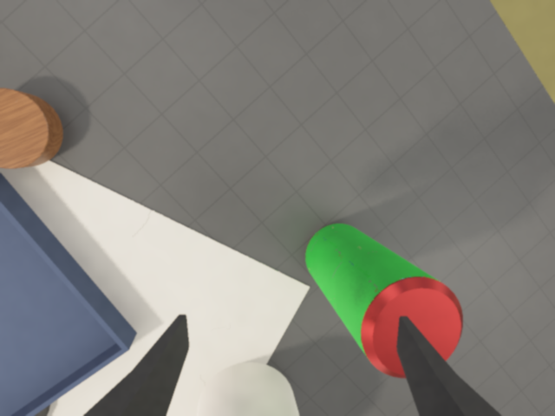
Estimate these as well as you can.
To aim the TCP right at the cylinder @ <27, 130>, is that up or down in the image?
Should be up.
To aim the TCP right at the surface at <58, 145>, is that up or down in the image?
Should be up.
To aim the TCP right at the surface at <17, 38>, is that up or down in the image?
Should be up.
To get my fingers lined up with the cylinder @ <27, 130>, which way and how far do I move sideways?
170 mm left to line up with the cylinder @ <27, 130>.
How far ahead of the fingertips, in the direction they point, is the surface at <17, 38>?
127 mm ahead.
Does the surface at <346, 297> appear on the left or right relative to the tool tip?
My answer: right.
